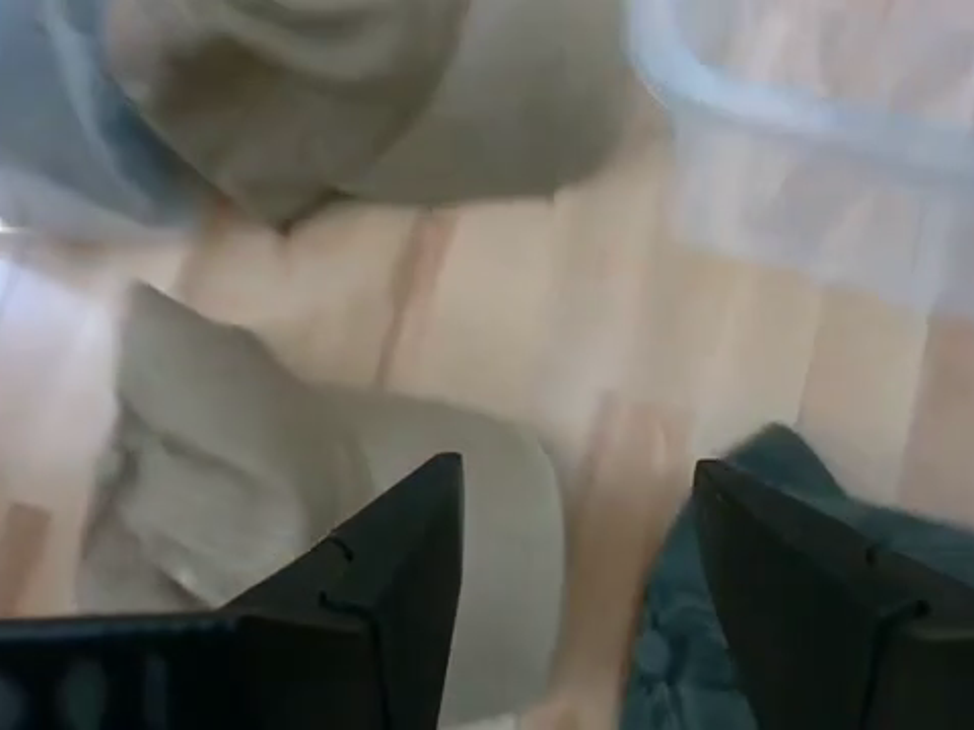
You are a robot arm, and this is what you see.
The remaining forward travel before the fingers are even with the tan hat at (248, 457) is 11.9 centimetres.
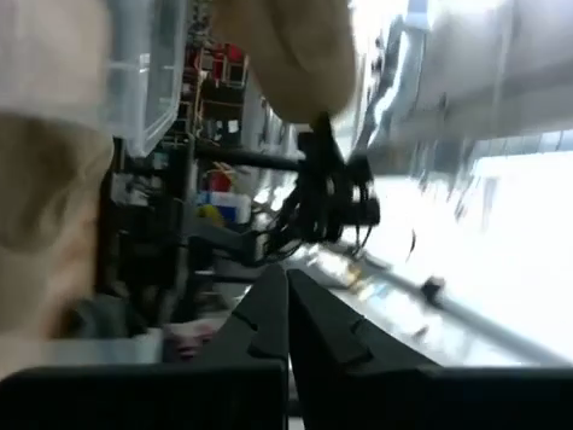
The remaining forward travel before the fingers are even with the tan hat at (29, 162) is 17.5 centimetres.
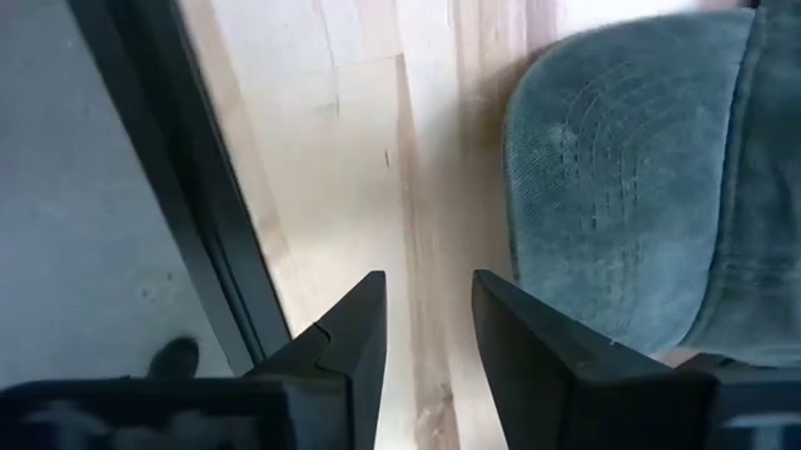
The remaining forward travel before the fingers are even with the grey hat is 2.9 centimetres.
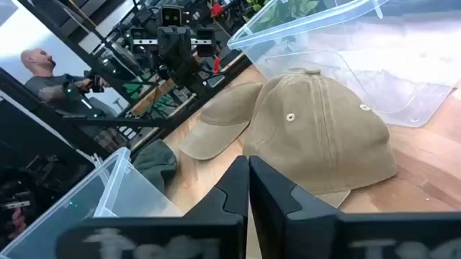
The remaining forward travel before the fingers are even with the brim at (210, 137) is 33.7 centimetres.
